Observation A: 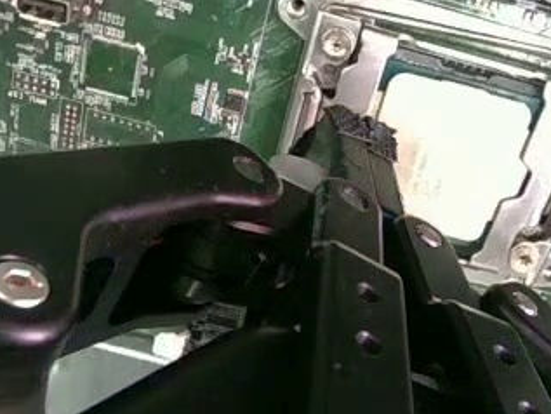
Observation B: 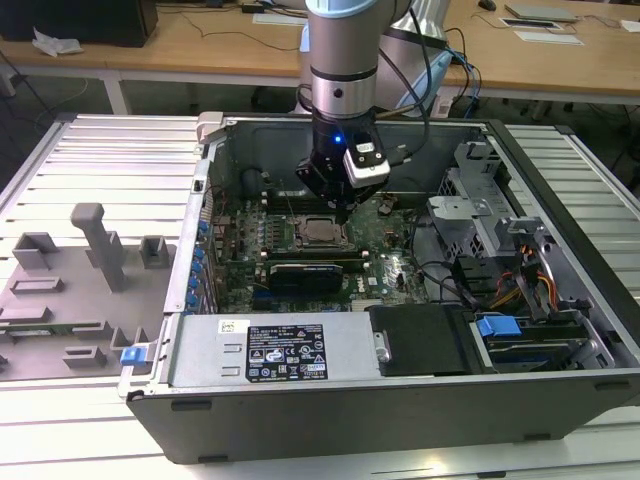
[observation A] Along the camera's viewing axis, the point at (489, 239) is 7.7 inches out.
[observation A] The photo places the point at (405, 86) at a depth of 6.9 inches.
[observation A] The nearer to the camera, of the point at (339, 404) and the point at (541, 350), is the point at (339, 404).
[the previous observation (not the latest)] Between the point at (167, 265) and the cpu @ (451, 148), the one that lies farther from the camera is the cpu @ (451, 148).
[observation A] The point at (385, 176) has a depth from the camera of 5.8 inches.
